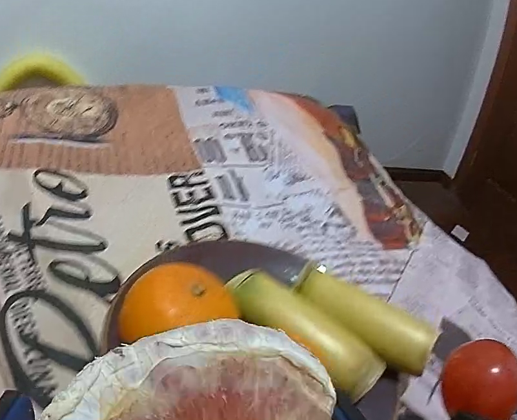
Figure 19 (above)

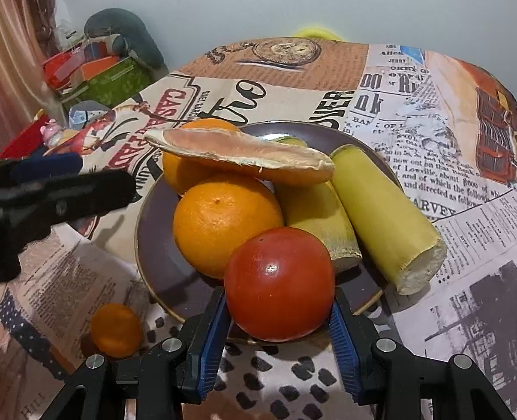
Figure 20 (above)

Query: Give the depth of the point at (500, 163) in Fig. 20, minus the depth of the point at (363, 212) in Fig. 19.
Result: -24.2 cm.
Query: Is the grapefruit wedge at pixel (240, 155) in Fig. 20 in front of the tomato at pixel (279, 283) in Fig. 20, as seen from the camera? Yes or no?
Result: No.
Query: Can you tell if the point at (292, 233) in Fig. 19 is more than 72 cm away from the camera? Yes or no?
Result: No.
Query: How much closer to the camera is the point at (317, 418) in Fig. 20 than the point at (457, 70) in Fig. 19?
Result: 172.6 cm.
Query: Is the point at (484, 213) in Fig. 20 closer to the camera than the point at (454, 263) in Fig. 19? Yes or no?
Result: Yes.
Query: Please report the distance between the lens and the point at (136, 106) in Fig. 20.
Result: Roughly 36.6 cm.
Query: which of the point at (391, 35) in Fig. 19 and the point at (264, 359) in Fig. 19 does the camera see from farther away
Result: The point at (391, 35) in Fig. 19.
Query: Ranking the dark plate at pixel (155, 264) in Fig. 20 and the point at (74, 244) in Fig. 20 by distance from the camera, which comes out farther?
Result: The point at (74, 244) in Fig. 20.
